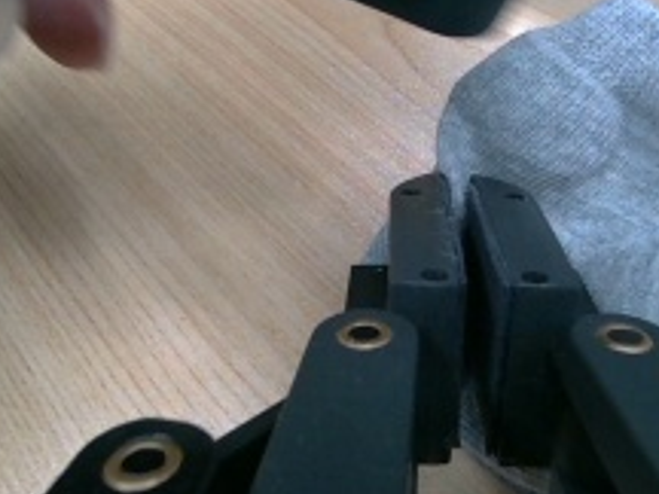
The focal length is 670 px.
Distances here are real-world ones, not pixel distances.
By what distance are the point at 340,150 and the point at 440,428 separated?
0.077 meters

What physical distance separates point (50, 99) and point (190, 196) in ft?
0.172

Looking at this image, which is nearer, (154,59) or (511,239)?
(511,239)

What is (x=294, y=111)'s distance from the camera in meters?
0.150

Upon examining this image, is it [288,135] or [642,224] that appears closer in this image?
[642,224]

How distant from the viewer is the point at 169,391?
0.400ft

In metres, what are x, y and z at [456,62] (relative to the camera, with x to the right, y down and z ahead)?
(0.029, -0.043, 0.148)

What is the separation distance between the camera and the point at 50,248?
0.473 feet

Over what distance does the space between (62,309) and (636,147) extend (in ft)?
0.358

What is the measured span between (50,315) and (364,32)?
0.306 ft

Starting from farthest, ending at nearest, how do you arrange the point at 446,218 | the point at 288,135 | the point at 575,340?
the point at 288,135, the point at 446,218, the point at 575,340

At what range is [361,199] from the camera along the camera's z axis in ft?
0.441

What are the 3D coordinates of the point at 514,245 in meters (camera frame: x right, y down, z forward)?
(0.023, 0.000, 0.080)

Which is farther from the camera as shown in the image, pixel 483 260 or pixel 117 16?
pixel 117 16

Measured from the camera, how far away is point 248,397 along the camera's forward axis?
118mm

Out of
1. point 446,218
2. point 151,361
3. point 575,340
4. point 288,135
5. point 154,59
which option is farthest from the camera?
point 154,59

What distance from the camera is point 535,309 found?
0.072m

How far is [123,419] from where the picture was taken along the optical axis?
121 mm

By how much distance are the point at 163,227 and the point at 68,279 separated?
2.1cm

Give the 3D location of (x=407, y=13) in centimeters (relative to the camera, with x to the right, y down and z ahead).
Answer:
(1.0, -3.0, 8.2)

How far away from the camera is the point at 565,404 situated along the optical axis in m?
0.072

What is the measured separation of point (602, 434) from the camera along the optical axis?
0.059m
